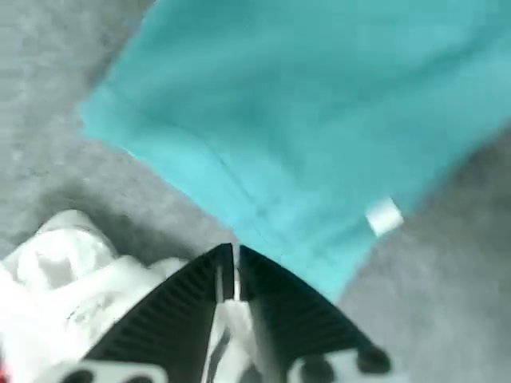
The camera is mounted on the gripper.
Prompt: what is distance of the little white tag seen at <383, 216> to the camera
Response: 18.1cm.

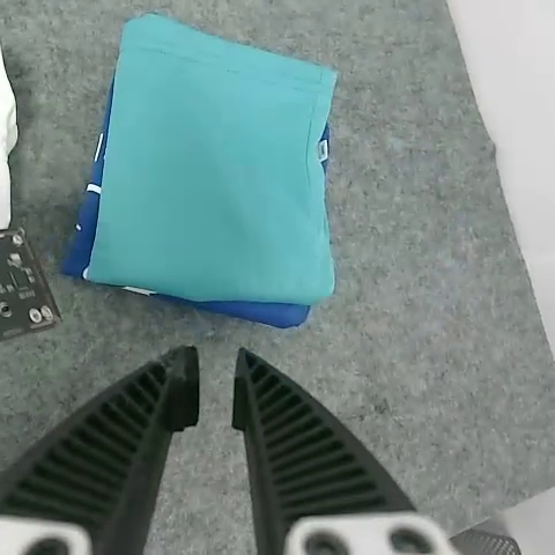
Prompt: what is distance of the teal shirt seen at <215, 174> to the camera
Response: 31.2cm.

